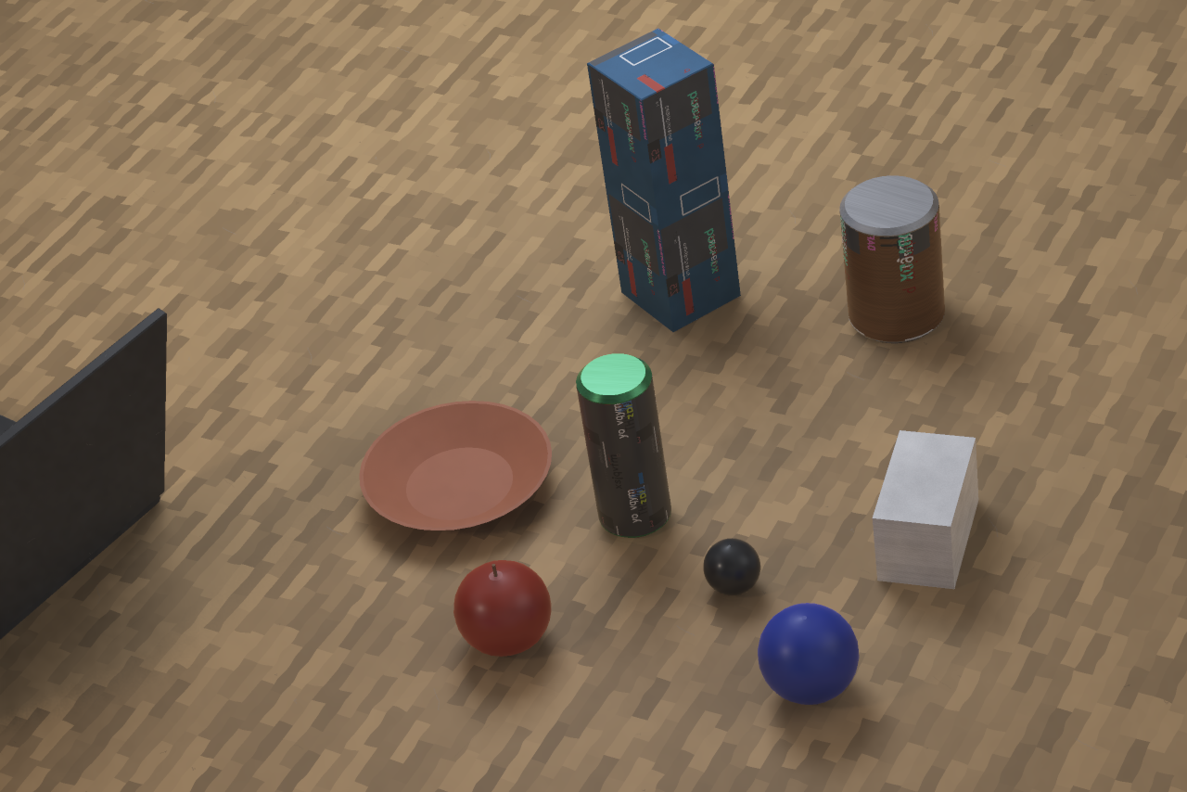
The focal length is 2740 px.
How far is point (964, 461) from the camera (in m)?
1.89
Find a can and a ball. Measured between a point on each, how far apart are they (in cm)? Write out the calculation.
Can: pixel (624, 444), depth ~ 190.0 cm
Ball: pixel (732, 567), depth ~ 187.7 cm
Difference across the image ~ 11.1 cm
Depth difference = 190.0 - 187.7 = 2.3 cm
Straight-line distance = sqrt(difference across the image**2 + depth difference**2) = sqrt(11.1**2 + 2.3**2) = 11.3 cm
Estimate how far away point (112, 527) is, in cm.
201.5
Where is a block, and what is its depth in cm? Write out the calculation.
Position in the image: (925, 509)
Opposite edges: (917, 585), (933, 434)
Apparent size = sqrt((933 - 917)**2 + (585 - 434)**2) = 152 px
True size ~ 10.8 cm
Distance from the camera = focal length * true size / apparent size = 2740 * 10.8 / 152 = 194.7 cm
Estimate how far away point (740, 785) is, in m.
1.77
